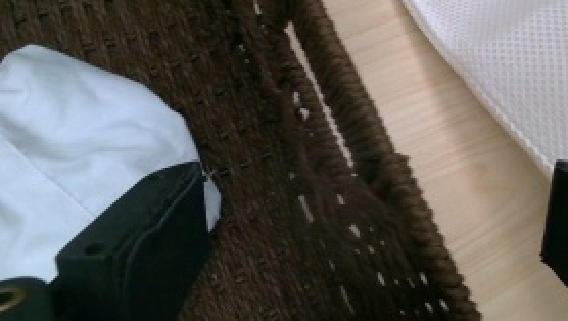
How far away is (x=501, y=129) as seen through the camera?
0.887ft

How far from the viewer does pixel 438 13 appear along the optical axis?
28.2 centimetres

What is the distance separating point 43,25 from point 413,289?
0.788ft

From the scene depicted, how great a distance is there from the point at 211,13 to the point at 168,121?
9.0 centimetres

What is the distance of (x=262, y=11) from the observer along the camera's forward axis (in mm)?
200

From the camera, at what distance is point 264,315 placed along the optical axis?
0.225 metres

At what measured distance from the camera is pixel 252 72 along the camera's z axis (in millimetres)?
259

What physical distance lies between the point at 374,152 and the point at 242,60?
0.143 m

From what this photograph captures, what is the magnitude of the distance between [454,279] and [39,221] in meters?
0.149

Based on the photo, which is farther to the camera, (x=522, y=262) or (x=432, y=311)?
(x=522, y=262)

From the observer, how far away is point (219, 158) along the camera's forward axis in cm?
24.5

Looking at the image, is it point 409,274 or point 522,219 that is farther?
point 522,219

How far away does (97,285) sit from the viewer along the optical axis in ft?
0.209

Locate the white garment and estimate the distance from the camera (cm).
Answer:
[13,158], 18.0 cm

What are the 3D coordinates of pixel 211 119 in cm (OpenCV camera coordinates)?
(-3.9, -2.3, 25.1)

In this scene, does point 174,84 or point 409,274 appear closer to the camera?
point 409,274

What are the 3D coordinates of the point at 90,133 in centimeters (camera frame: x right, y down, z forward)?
(-8.3, -1.2, 20.2)

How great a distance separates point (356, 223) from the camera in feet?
0.595
